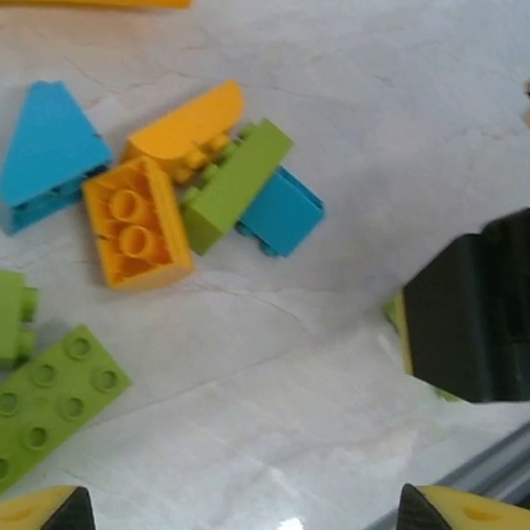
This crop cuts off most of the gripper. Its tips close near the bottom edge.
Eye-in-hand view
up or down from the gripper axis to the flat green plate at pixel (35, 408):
Down.
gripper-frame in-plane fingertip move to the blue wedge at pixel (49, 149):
Left: 75 millimeters and up: 36 millimeters.
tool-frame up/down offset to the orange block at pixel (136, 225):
Up: 5 millimeters.
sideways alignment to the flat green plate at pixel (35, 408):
Left: 75 millimeters.
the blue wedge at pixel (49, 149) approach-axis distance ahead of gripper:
148 millimeters.
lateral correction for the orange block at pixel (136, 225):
Left: 44 millimeters.
